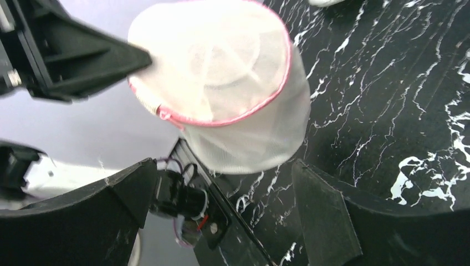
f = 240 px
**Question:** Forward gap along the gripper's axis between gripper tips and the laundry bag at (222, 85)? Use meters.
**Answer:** 0.102 m more.

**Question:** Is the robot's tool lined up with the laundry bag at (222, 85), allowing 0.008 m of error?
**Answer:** No.

